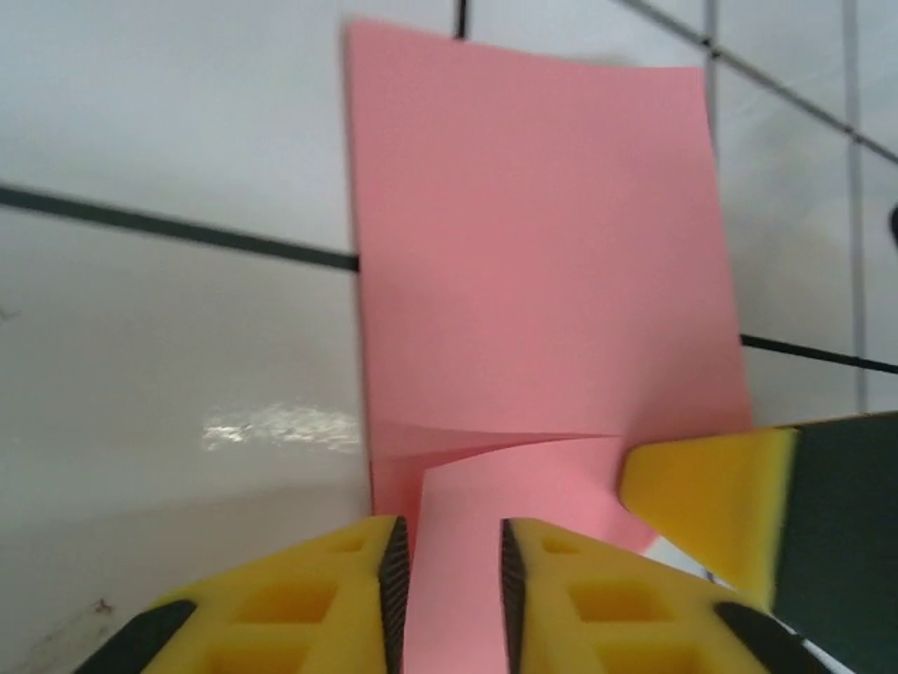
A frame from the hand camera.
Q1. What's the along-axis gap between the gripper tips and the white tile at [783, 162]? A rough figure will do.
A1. 15 centimeters.

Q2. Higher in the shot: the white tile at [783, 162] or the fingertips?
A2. The white tile at [783, 162].

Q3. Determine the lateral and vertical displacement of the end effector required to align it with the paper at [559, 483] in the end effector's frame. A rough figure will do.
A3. 3 centimeters to the right; 2 centimeters down.

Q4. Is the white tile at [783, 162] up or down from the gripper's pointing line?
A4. Up.

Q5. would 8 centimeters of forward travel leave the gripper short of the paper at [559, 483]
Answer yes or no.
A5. No.

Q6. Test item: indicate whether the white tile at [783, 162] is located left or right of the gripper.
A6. Right.

